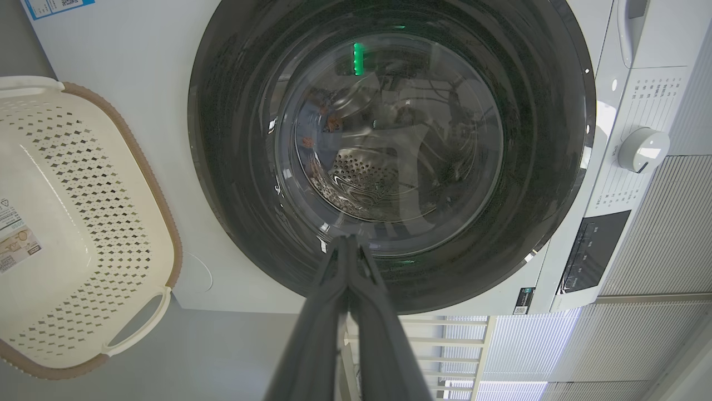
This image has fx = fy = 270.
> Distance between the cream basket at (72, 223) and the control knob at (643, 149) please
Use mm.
737
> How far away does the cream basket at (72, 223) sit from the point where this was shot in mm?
376
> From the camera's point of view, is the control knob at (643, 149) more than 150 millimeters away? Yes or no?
Yes.
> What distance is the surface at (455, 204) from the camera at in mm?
372
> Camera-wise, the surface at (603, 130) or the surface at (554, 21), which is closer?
surface at (554, 21)
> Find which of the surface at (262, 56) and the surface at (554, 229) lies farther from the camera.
surface at (554, 229)
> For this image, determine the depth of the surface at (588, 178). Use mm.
321
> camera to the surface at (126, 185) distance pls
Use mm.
369
